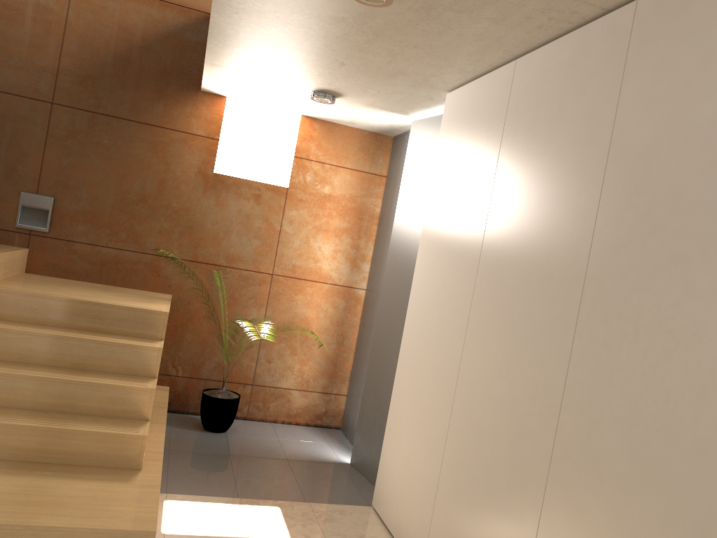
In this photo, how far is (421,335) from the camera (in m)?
3.41

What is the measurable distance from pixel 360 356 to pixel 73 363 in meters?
2.28

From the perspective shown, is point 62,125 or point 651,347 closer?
point 651,347

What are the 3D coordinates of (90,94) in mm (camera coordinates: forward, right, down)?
(4595, -1982, -1293)

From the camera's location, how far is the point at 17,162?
4495 mm

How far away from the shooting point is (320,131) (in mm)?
5075

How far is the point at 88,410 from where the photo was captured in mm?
3328

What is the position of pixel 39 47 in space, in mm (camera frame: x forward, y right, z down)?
(4481, -2301, -1599)

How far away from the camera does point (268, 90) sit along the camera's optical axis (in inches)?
173

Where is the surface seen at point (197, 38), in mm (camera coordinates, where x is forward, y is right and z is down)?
(4767, -1239, -1771)

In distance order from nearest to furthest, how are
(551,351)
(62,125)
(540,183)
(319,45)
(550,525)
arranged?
(550,525)
(551,351)
(540,183)
(319,45)
(62,125)

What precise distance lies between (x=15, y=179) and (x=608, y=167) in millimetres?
4111

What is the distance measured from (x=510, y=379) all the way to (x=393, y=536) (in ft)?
4.57

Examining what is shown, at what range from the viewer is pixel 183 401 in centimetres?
493

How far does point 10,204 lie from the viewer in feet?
14.8

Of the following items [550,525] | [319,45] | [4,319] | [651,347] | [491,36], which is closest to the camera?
[651,347]

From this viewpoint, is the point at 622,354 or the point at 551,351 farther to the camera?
the point at 551,351

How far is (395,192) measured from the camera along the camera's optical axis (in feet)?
16.2

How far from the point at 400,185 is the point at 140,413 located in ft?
7.49

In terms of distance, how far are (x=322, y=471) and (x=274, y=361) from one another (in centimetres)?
117

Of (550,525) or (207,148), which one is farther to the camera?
(207,148)

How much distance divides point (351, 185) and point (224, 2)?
7.99ft

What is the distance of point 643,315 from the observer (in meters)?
1.84
